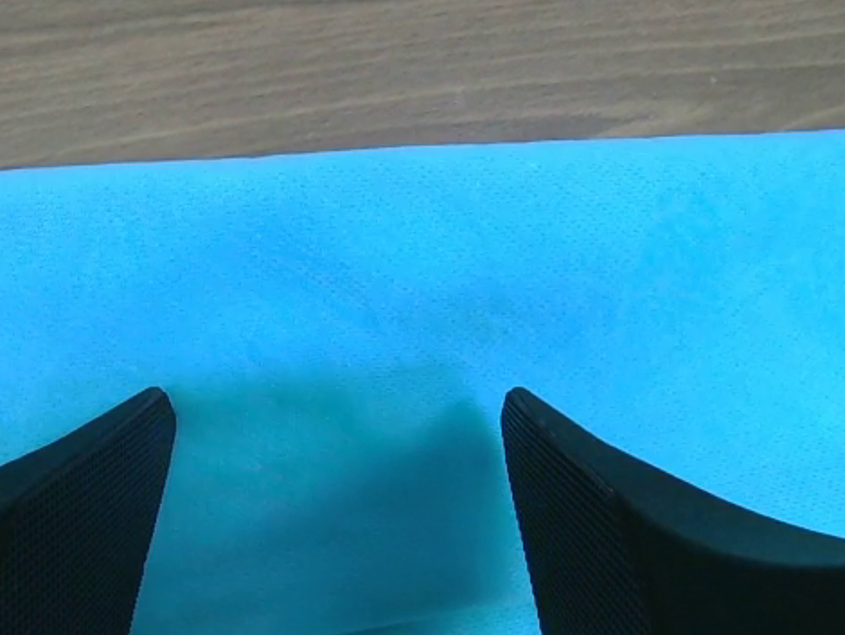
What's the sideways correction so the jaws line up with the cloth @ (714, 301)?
Roughly 3.7 in right.

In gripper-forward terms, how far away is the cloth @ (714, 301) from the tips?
Close to 1.4 in.

